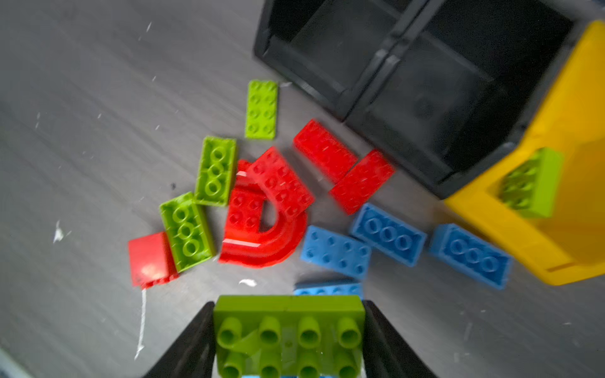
Can you see whether the point at x=151, y=226 or the lime green lego at pixel x=287, y=334 is farther from the camera? Answer: point at x=151, y=226
